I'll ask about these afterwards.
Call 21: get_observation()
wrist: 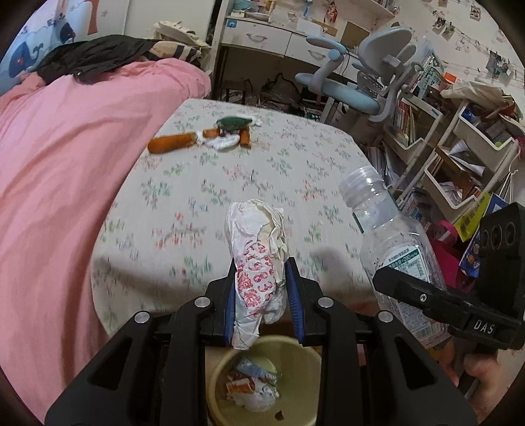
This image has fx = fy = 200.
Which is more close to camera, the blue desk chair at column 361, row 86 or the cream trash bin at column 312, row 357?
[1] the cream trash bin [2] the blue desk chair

[1]

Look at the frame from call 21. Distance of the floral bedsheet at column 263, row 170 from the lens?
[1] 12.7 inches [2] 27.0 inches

[1]

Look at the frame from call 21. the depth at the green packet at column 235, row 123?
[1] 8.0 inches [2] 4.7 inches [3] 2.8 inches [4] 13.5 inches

[4]

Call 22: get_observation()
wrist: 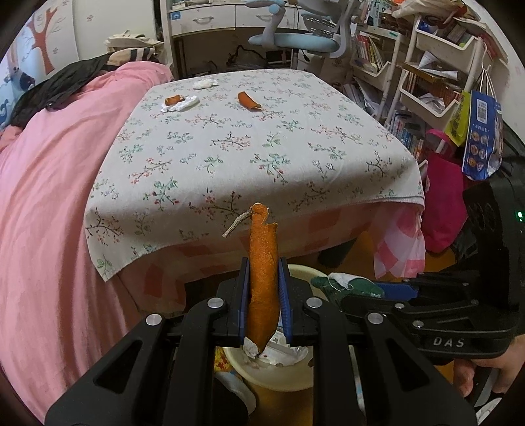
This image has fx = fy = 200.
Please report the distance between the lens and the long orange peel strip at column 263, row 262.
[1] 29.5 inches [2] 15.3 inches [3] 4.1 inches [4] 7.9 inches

[3]

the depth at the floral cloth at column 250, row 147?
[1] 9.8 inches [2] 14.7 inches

[1]

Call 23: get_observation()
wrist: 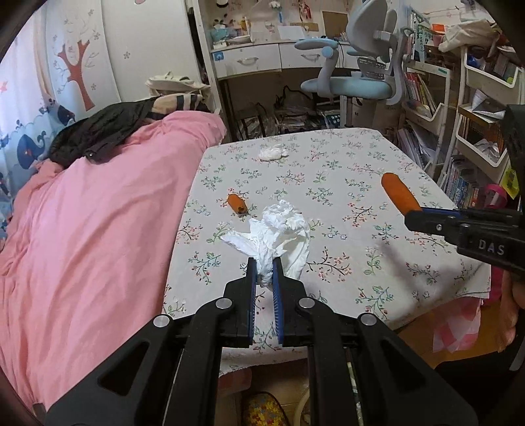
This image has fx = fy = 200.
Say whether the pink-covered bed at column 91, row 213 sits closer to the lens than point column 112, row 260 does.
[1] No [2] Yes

[1]

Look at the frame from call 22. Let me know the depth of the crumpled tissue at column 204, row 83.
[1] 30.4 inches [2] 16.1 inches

[2]

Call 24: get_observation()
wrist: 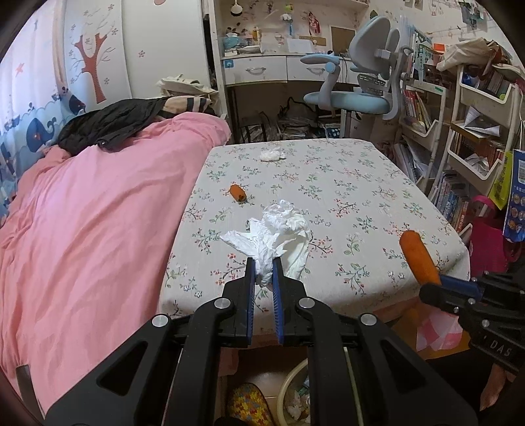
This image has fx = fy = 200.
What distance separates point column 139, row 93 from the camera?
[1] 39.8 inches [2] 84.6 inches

[1]

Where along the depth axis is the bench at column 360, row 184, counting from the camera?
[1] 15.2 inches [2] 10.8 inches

[1]

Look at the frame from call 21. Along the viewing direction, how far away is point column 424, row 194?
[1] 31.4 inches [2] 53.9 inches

[1]

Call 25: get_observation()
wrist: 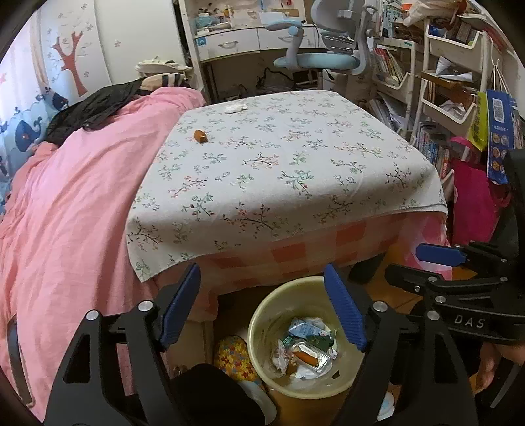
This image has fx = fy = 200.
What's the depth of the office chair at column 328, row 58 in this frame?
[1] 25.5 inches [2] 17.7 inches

[1]

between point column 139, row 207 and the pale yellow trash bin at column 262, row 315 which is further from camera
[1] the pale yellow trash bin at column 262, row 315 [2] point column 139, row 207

[1]

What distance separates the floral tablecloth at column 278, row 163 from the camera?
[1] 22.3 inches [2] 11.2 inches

[2]

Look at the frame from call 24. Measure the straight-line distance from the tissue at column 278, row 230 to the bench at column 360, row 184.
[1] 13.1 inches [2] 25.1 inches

[1]

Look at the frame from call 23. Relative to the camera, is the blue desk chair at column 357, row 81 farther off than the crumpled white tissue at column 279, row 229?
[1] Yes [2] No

[1]

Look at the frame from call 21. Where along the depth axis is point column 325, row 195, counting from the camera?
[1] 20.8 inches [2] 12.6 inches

[2]

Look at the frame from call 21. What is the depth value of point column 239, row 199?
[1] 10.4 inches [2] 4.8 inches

[1]

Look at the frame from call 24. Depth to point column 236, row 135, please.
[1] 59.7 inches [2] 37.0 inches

[1]

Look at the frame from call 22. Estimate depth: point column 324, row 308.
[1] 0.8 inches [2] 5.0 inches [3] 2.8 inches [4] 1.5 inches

[3]

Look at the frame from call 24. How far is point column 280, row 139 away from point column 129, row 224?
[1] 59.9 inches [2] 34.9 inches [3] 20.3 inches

[1]

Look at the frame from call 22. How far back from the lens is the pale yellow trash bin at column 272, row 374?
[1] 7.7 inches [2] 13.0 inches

[2]

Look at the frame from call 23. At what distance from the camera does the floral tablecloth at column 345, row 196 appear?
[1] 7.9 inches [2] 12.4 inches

[2]

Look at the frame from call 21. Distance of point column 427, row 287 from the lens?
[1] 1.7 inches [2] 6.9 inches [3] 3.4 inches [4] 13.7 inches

[3]

